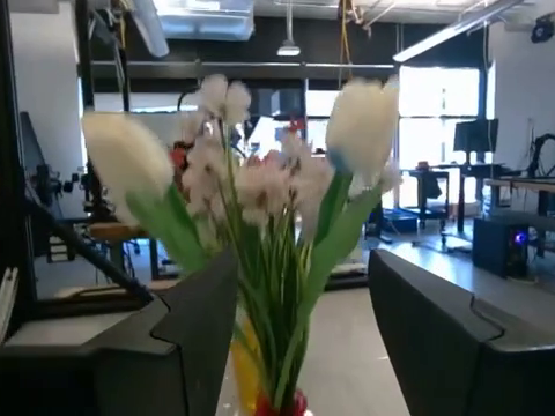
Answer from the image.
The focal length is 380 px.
Checking: how far is the point at (348,134) from my camera right now? 202 millimetres
Compare the point at (14,187) with the point at (308,384): which one is closer to the camera? the point at (308,384)
I need the actual distance from the point at (391,268) to the point at (168,333), not the on-screen one. 55 millimetres
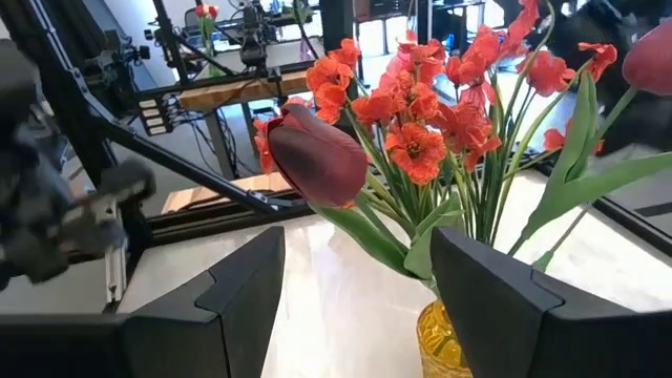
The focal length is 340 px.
Checking: how far is the point at (295,278) from my camera right now? 480 millimetres
Compare the point at (282,132) with the point at (410,138): which one is closer to the camera? the point at (282,132)
I need the actual distance from the point at (239,229) to the point at (295,278), not the on-screen one. 166 millimetres
